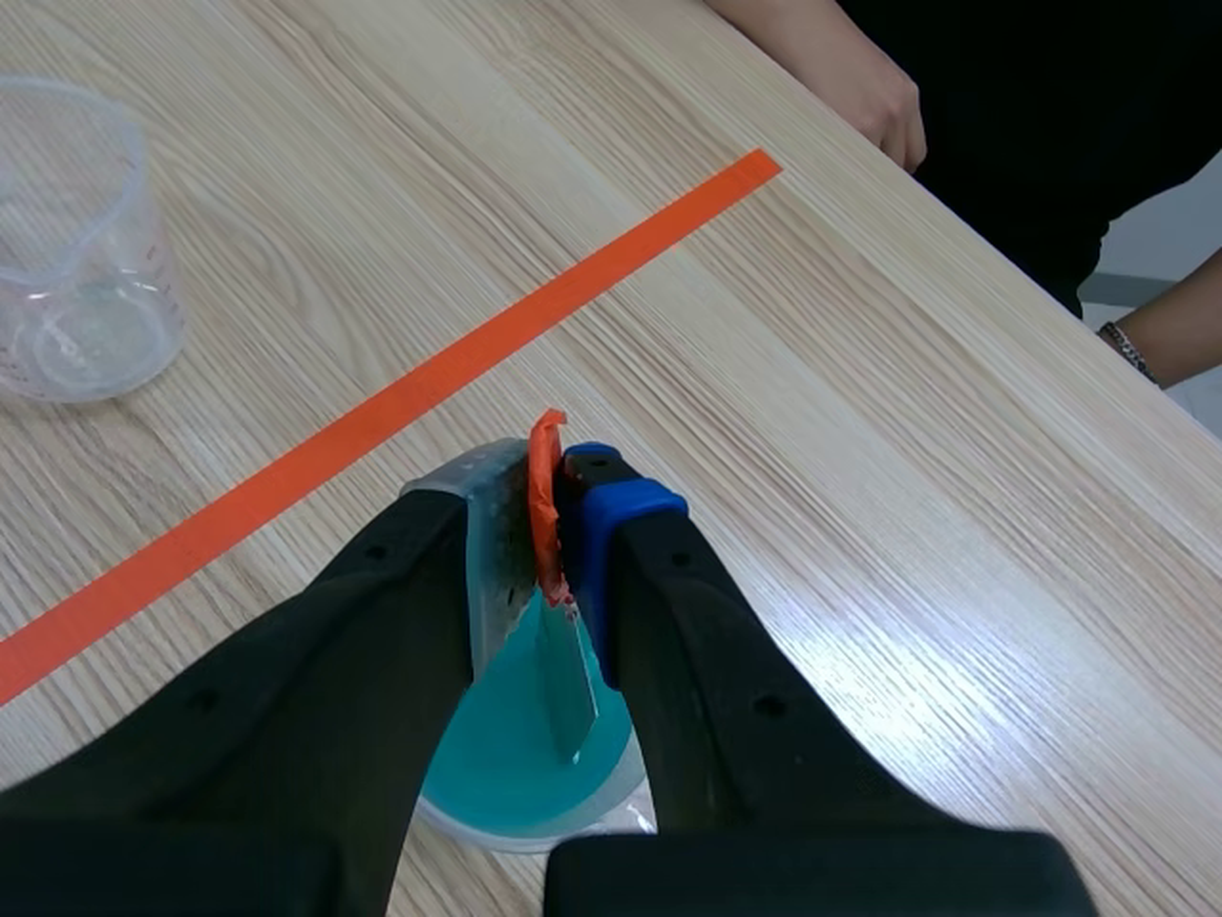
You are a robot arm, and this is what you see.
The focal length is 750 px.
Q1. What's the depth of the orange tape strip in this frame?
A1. 26.0 cm.

